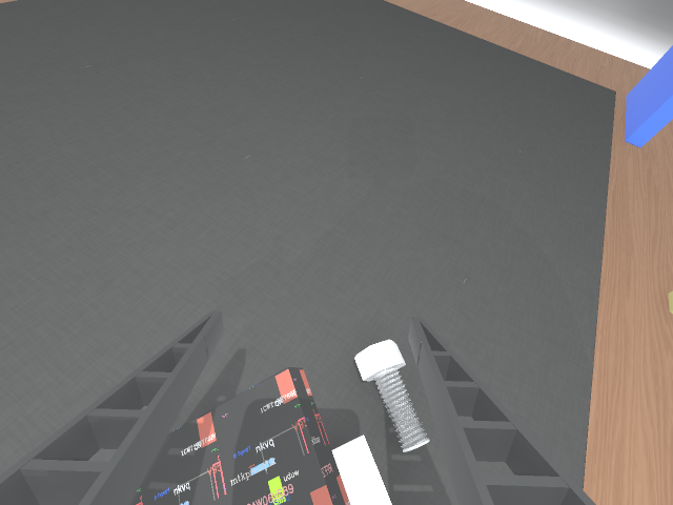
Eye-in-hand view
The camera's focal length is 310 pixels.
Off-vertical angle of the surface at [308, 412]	33°
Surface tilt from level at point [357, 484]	0°
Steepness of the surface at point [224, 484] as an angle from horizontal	33°
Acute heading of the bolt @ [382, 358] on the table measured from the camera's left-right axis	70°
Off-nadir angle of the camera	36°
